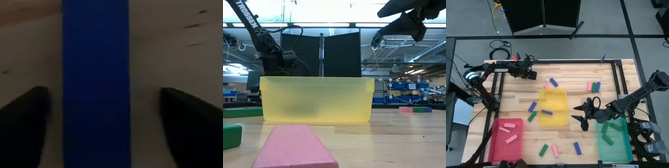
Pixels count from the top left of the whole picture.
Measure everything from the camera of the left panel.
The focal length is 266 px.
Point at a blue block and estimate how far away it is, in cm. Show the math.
Position in the image: (95, 86)
Endpoints: (63, 90), (130, 89)
Span in pixels = sqrt((130 - 63)^2 + (90 - 89)^2) = 67 px
Physical span: about 2.2 cm
Depth = focal length * physical span / span in pixels = 266 * 2.2 / 67 = 8.7 cm
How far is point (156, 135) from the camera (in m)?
0.11
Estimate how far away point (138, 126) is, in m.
0.11
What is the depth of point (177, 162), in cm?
9.1
